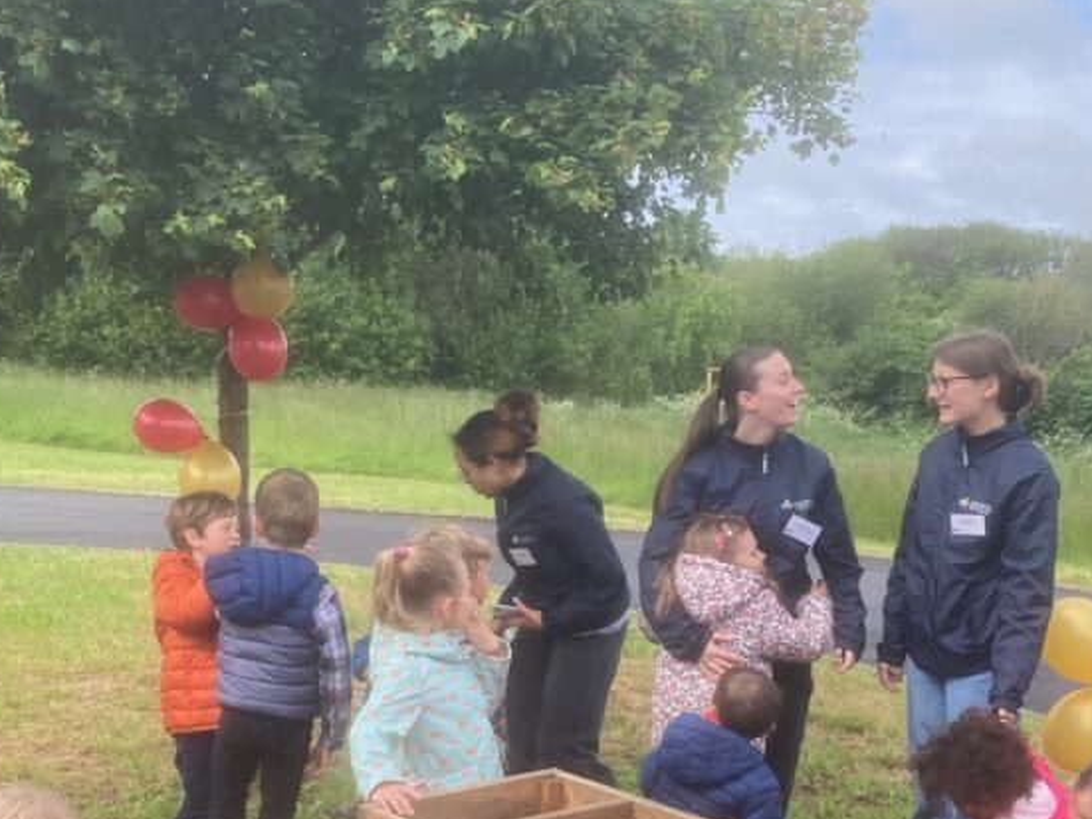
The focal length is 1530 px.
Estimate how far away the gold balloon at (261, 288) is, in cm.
586.3
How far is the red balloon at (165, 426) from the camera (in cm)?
674.2
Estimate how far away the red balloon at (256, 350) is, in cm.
621.5
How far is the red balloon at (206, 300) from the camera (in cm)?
592.6
